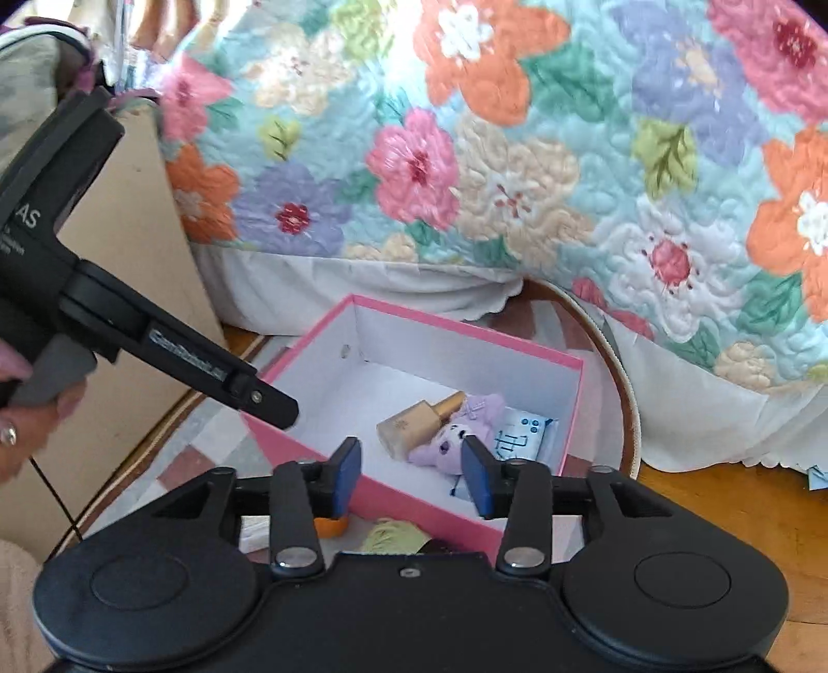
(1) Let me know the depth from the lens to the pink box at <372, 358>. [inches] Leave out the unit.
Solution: 20.4
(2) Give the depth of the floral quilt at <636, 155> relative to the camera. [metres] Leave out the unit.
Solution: 0.235
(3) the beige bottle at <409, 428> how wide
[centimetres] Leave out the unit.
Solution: 3.9
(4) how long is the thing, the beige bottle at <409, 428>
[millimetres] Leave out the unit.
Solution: 105
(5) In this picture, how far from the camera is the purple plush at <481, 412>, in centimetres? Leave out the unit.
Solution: 39.3
